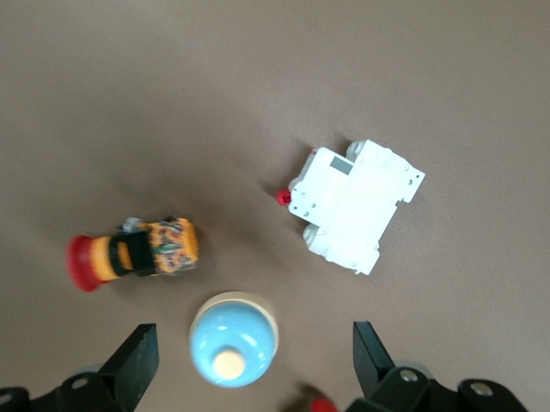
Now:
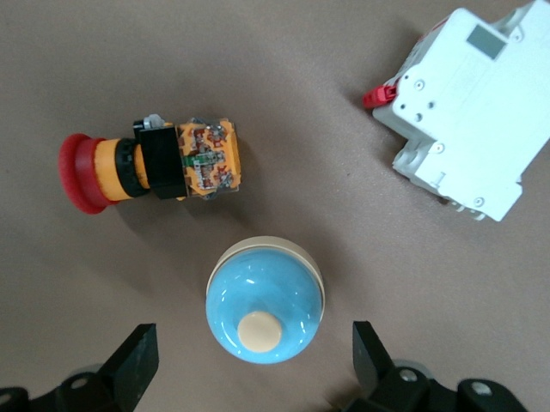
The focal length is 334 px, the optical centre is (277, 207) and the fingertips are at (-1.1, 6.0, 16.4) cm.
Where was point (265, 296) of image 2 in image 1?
[233, 337]
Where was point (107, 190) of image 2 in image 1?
[100, 273]
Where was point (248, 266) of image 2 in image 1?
[219, 317]
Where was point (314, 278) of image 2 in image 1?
[264, 320]
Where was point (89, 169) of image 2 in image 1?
[87, 260]
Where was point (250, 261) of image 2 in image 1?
[220, 313]
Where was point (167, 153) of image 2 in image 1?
[141, 247]
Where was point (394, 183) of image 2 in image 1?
[303, 249]
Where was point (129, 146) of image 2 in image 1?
[114, 242]
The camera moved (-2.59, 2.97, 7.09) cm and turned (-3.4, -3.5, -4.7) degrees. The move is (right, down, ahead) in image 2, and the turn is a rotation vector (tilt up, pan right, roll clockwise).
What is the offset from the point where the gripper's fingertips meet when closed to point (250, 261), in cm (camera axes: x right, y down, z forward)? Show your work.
Same point in image 1: (220, 313)
Lens distortion: small
Without the rotation = (220, 313) rotated by (3.4, 3.5, 4.7) degrees = (234, 287)
Parallax in y = 287 - 261 = 26 px
Pixels from centre = 287 - 207 = 80 px
Depth = (focal length * move down - pixels from centre * move ahead) / parallax = (334 * 2.97 - 80 * 7.09) / 26 = (991.98 - 567.2) / 26 = 424.78 / 26 = 16.3 cm
Right of the camera = (x - centre x) * depth / focal length = (250 - 277) * 16.3 / 334 = -1.3 cm
Down from the camera = (y - centre y) * depth / focal length = (261 - 207) * 16.3 / 334 = 2.6 cm
Offset = (right, down, depth) - fingertips = (-1.3, 2.6, 16.3) - (-1.1, 6.0, 16.4) = (-0.2, -3.4, -0.1) cm
Between the fingers? no
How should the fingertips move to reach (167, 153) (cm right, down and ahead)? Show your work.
Same point in image 1: (141, 247)
Lens distortion: small
Without the rotation = (141, 247) rotated by (3.4, 3.5, 4.7) degrees = (163, 216)
Parallax in y = 216 - 153 = 63 px
Pixels from centre = 216 - 207 = 9 px
Depth = (focal length * move down - pixels from centre * move ahead) / parallax = (334 * 2.97 - 9 * 7.09) / 63 = (991.98 - 63.81) / 63 = 928.17 / 63 = 14.7 cm
Right of the camera = (x - centre x) * depth / focal length = (167 - 277) * 14.7 / 334 = -4.8 cm
Down from the camera = (y - centre y) * depth / focal length = (153 - 207) * 14.7 / 334 = -2.4 cm
Offset = (right, down, depth) - fingertips = (-4.8, -2.4, 14.7) - (-1.1, 6.0, 16.4) = (-3.7, -8.4, -1.7) cm
Between the fingers? no
